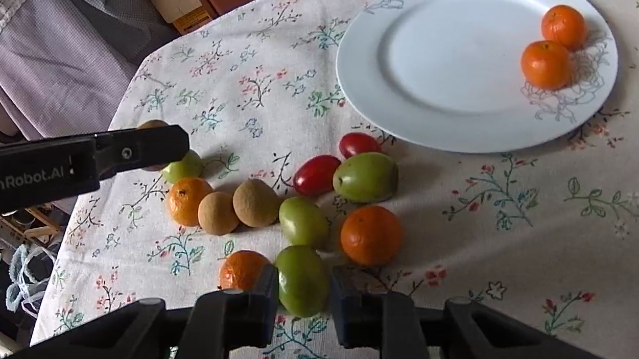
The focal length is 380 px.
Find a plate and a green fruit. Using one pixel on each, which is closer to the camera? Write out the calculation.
Plate: at (433, 108), depth ≈ 22.1 cm
Green fruit: at (303, 280), depth ≈ 14.5 cm
Depths: 14.5 < 22.1
Closer to the camera: green fruit
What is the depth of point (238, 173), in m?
0.270
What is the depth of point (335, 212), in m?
0.215
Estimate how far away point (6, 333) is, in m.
0.747
